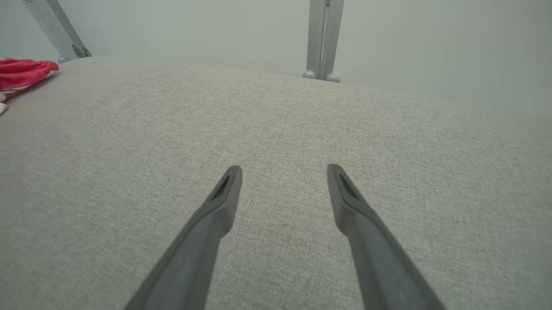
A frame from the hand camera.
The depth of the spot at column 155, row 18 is 26.4 inches.
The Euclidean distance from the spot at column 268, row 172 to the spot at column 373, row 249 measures 4.9 inches.
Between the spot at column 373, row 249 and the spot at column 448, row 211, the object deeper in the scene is the spot at column 448, row 211.
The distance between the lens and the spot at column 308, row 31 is 21.2 inches.
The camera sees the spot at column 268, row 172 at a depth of 7.3 inches.
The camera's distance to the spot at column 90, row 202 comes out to 6.8 inches.
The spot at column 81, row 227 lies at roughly 6.3 inches from the camera.
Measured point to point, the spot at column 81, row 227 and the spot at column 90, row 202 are 0.9 inches apart.
